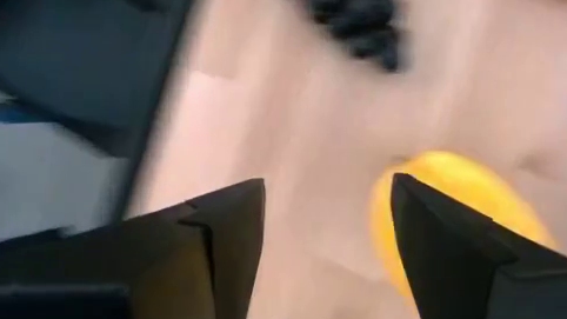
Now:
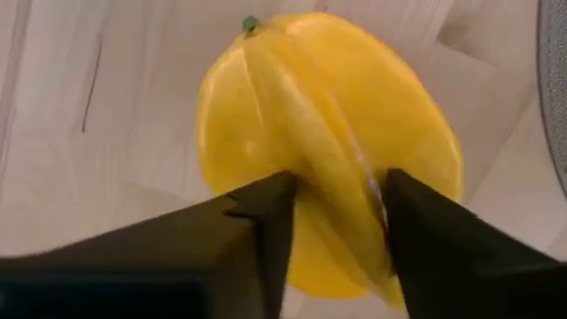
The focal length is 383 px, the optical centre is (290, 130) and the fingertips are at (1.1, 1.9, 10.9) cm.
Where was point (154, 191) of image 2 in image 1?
[341, 266]
